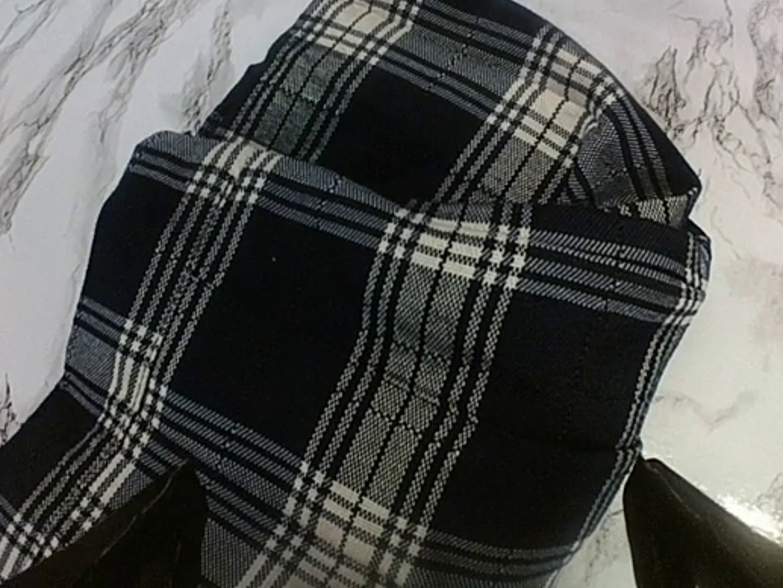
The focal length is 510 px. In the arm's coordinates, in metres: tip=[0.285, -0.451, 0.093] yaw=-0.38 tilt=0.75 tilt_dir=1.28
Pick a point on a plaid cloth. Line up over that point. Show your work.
Plaid cloth: pixel (394, 299)
Where the gripper would land: (424, 480)
Offset right in the image ≈ -0.007 m
Offset up in the image ≈ 0.047 m
Image right, in the arm's axes = (cos(yaw), sin(yaw)) = (cos(-0.38), sin(-0.38)) = (0.929, -0.371)
Image up, in the arm's axes = (-sin(yaw), cos(yaw)) = (0.371, 0.929)
Move = offset right × image right + offset up × image up = -0.007 × (0.929, -0.371) + 0.047 × (0.371, 0.929) = (0.011, 0.046) m
Target = tip + move = (0.285, -0.451) + (0.011, 0.046) = (0.296, -0.405) m
Distance to move = √(0.011² + 0.046²) = 0.047 m
Lined up to begin with (within 0.02 m)? 0.047 ≥ 0.02, so no
